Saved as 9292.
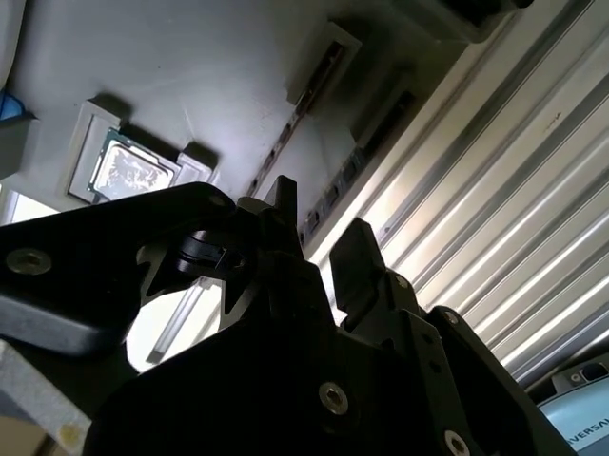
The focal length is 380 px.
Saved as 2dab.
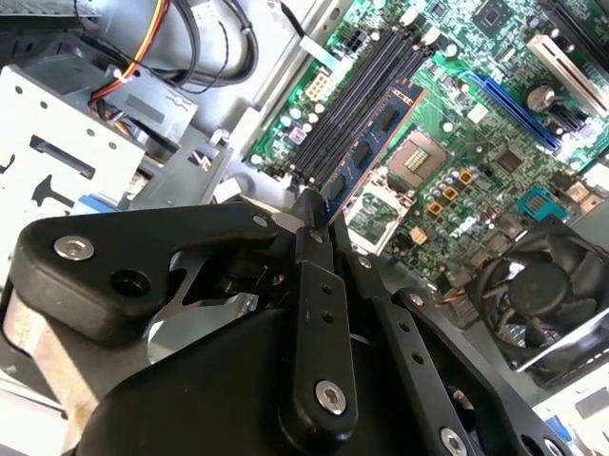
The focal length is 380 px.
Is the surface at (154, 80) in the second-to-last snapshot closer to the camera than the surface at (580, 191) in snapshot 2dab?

yes

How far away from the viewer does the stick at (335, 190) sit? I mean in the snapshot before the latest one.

201 mm

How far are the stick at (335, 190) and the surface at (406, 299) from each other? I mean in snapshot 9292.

99 mm

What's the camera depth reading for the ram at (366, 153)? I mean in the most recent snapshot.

136 mm

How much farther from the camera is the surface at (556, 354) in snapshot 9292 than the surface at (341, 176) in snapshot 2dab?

123 mm

